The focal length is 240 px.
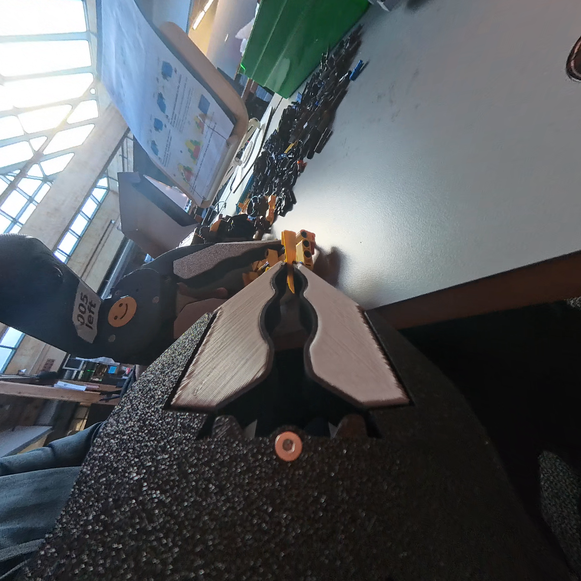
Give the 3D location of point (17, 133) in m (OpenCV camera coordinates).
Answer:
(-5.568, -3.195, 4.964)

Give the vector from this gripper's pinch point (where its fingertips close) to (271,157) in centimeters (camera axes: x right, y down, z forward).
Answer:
(-3.1, -20.8, 25.6)

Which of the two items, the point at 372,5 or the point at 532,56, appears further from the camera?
the point at 372,5

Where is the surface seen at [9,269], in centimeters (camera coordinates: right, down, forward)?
(-14.1, -1.0, 12.2)

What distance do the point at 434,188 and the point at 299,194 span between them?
0.562ft

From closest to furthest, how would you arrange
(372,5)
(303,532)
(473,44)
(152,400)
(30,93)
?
(303,532)
(152,400)
(473,44)
(372,5)
(30,93)

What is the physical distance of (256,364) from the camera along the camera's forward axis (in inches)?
2.93

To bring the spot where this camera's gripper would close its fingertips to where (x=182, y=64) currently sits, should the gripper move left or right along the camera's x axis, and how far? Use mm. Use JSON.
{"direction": "left", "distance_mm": 214}

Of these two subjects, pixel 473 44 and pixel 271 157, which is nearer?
pixel 473 44

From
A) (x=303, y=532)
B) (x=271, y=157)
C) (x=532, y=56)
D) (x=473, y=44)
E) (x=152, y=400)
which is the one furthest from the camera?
(x=271, y=157)

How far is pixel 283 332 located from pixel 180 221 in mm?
684

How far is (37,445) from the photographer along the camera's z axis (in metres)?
4.834

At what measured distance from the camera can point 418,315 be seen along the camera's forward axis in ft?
0.360

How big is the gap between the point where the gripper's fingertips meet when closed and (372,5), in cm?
32.7

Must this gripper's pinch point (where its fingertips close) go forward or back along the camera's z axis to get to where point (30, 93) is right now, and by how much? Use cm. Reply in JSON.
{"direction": "forward", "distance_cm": 459.9}

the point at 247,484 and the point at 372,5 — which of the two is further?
the point at 372,5

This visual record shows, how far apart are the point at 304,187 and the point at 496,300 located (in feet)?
0.699

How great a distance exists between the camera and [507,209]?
84 millimetres

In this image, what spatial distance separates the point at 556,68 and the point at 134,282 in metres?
0.264

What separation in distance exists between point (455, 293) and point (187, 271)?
184mm

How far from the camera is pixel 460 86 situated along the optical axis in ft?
0.395

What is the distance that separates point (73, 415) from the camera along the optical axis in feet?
16.162

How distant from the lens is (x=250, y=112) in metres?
2.029

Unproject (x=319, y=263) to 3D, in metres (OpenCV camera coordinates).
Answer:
(0.021, -0.020, 0.179)

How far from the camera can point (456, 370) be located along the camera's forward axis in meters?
0.103

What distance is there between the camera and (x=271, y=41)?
353 mm

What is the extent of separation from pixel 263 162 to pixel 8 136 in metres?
7.695
